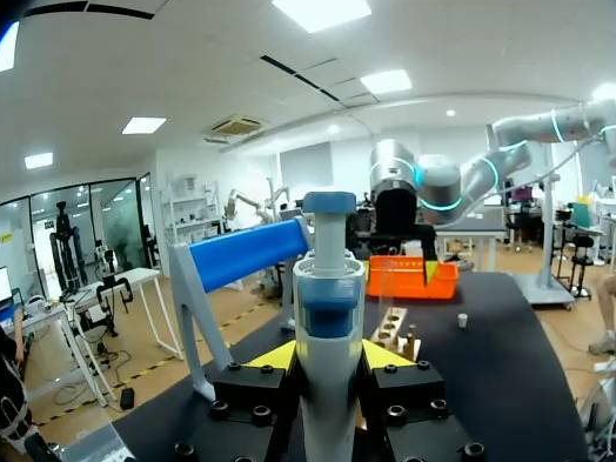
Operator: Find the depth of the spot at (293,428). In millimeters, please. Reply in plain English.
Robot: The distance from the camera to the spot at (293,428) is 274 mm.
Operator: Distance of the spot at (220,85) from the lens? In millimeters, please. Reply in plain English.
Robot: The distance from the camera to the spot at (220,85) is 2517 mm.
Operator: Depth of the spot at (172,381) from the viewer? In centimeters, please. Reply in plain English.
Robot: The distance between the lens and the spot at (172,381) is 134 cm.
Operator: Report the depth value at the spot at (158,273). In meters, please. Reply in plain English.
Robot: The spot at (158,273) has a depth from the camera of 1.58 m.
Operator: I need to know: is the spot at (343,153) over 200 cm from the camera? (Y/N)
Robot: Y
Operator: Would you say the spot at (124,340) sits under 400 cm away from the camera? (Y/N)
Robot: Y
